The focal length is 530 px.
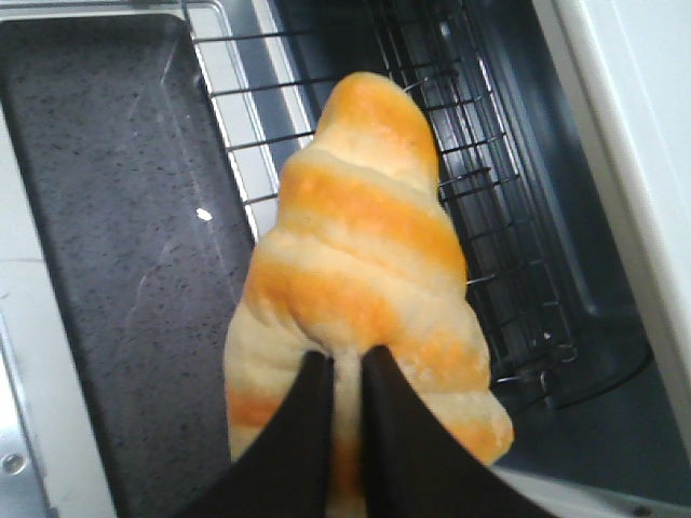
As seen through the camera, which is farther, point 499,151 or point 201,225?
point 499,151

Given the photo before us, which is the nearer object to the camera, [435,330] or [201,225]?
[435,330]

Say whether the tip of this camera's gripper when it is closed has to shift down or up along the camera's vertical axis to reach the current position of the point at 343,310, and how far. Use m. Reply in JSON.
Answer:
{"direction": "up", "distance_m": 0.019}

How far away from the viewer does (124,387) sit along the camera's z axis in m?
0.245

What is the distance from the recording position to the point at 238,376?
0.382 feet

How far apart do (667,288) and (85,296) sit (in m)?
0.231

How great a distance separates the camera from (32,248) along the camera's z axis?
21.1 cm

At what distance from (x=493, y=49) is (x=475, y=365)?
0.958 ft

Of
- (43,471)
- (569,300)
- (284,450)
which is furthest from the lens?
(569,300)

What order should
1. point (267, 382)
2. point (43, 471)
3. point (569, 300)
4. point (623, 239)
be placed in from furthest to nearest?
point (569, 300) > point (43, 471) > point (623, 239) > point (267, 382)

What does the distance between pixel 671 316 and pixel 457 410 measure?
0.259 ft

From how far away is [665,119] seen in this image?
161mm

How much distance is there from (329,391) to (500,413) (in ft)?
0.172

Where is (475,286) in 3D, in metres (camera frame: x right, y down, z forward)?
(0.080, 0.025, 0.335)

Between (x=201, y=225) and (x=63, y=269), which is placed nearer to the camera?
(x=63, y=269)

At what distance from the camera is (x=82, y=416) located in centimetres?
20.9

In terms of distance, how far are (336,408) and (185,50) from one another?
0.257 meters

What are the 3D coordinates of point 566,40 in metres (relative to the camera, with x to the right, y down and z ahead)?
(0.063, -0.060, 0.154)

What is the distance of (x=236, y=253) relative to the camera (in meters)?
0.289

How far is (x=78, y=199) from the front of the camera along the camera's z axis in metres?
0.252

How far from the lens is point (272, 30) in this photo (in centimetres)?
28.4

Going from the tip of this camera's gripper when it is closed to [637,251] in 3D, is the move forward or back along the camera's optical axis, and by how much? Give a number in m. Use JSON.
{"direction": "forward", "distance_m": 0.038}

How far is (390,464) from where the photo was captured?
0.073 meters

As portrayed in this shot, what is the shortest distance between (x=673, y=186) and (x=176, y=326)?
218 millimetres

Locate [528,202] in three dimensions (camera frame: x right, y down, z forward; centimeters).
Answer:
(12.3, -3.1, 36.4)

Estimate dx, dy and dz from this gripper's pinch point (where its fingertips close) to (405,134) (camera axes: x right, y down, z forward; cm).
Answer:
(1.3, -6.0, 1.5)

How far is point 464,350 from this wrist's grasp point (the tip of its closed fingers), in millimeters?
27
